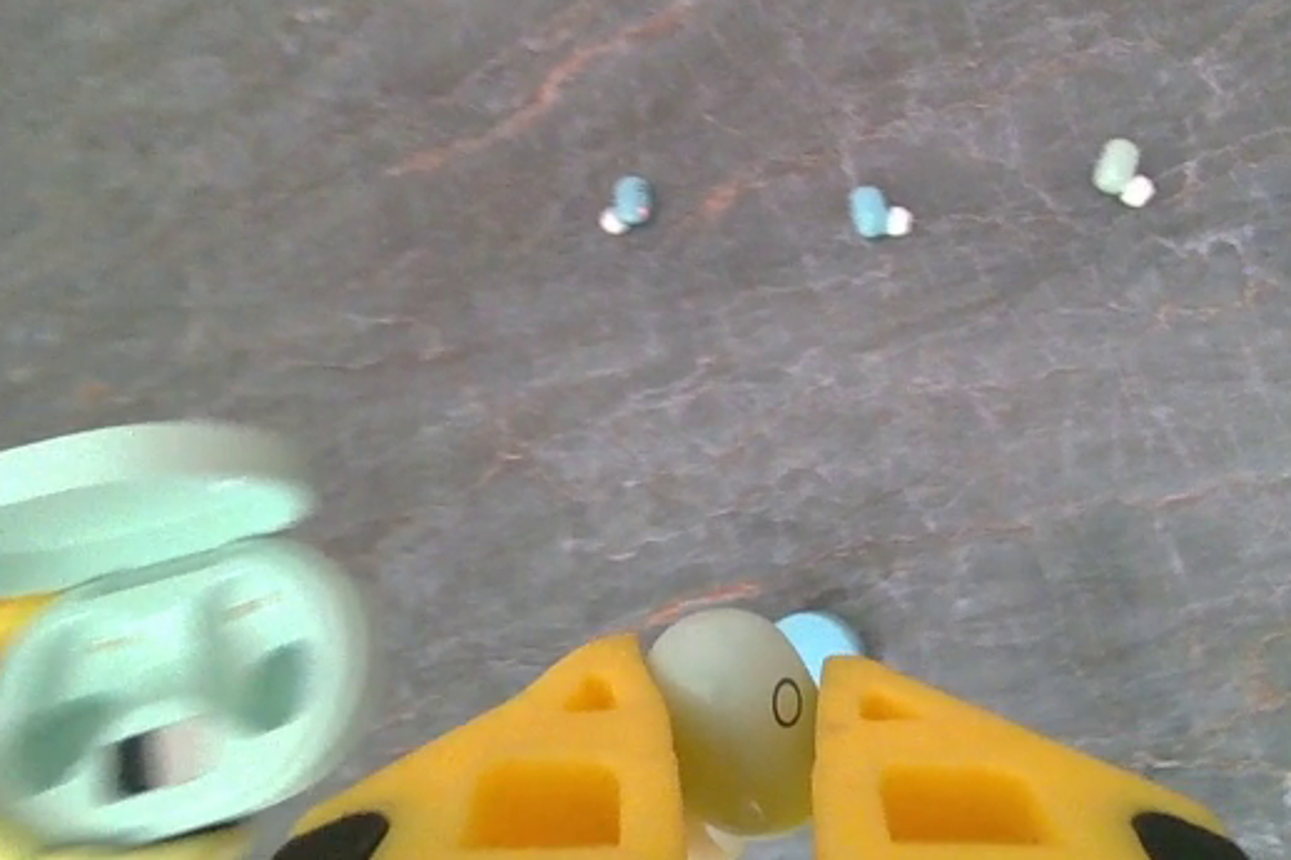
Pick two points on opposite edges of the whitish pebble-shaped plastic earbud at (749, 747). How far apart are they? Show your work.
Actual size ≈ 2.0 cm
Edges: (715, 611), (772, 833)
Apparent size = √((772 - 715)² + (833 - 611)²) = 229 px
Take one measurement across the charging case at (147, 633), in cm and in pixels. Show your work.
Actual size ≈ 5.6 cm
Edges: (12, 639), (363, 625)
Apparent size = √((363 - 12)² + (639 - 625)²) = 351 px
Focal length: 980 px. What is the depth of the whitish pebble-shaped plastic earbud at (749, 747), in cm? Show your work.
Distance from the camera = focal length · actual size / apparent size = 980 · 2.0 / 229 = 8.6 cm
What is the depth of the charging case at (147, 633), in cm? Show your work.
Distance from the camera = focal length · actual size / apparent size = 980 · 5.6 / 351 = 15.6 cm
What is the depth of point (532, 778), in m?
0.070
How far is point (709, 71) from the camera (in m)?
0.454
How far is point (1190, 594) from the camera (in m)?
0.347
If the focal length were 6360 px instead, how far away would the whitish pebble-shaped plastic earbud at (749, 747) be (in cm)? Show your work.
Distance from the camera = focal length · actual size / apparent size = 6360 · 2.0 / 229 = 55.5 cm
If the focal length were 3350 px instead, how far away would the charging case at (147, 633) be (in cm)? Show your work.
Distance from the camera = focal length · actual size / apparent size = 3350 · 5.6 / 351 = 53.4 cm
